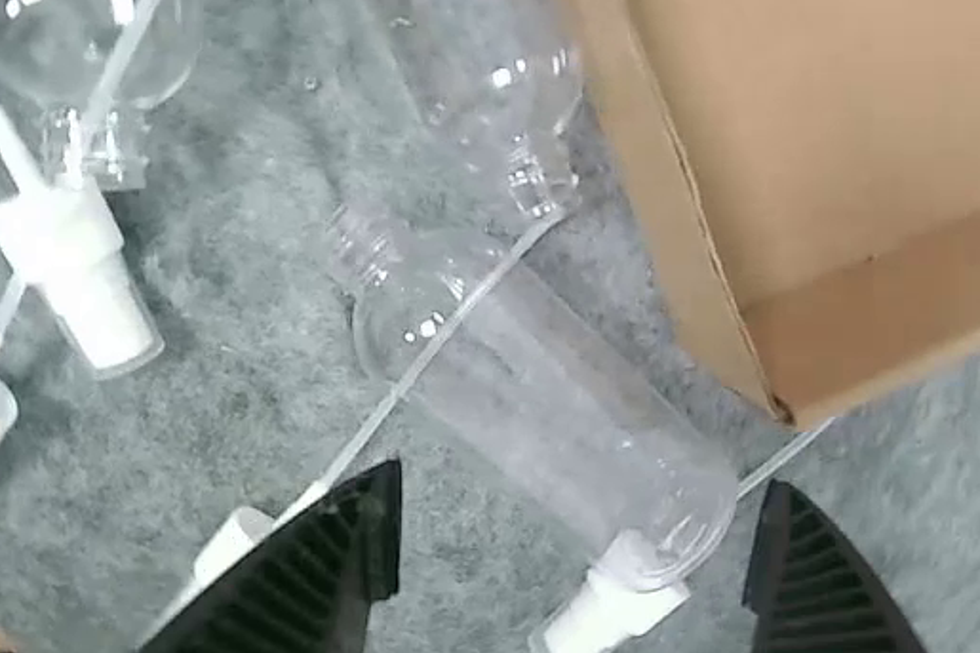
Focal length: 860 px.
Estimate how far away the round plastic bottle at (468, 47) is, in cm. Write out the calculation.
Actual span: about 3.7 cm
Edge pixels: (404, 76), (552, 10)
Span in pixels = sqrt((552 - 404)^2 + (76 - 10)^2) = 162 px
Distance = focal length * actual span / span in pixels = 860 * 3.7 / 162 = 19.6 cm
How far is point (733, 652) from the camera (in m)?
0.258
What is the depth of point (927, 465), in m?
0.249
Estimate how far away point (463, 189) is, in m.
0.208
